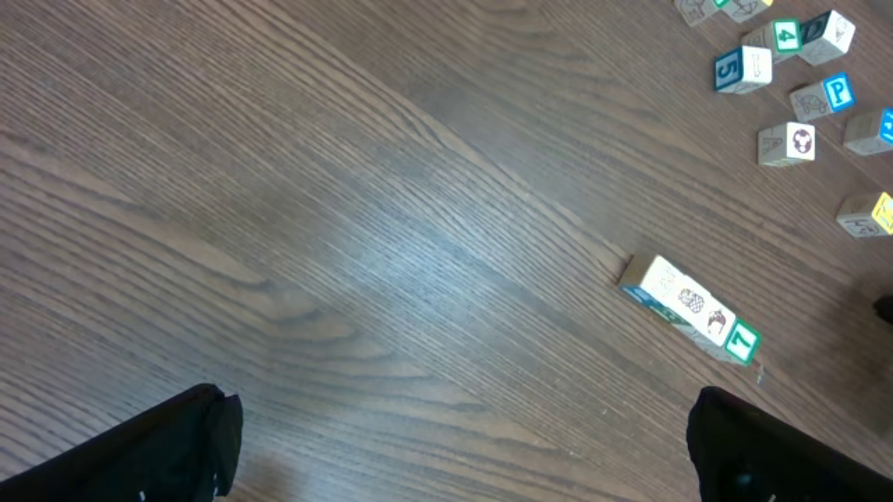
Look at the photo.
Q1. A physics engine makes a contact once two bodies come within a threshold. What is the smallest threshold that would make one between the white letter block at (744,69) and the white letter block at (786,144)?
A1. 1.4 inches

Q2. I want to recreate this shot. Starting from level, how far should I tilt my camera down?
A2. 75 degrees

